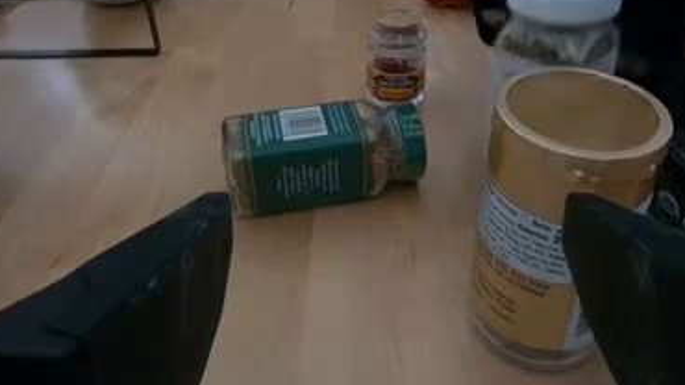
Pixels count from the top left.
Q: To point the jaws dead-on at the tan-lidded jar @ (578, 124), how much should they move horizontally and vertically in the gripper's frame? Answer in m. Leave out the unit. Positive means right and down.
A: (0.076, 0.024)
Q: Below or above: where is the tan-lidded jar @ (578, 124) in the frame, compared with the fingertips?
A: above
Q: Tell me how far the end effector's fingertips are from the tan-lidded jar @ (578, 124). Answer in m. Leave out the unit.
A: 0.139
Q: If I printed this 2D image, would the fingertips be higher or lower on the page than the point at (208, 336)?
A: higher
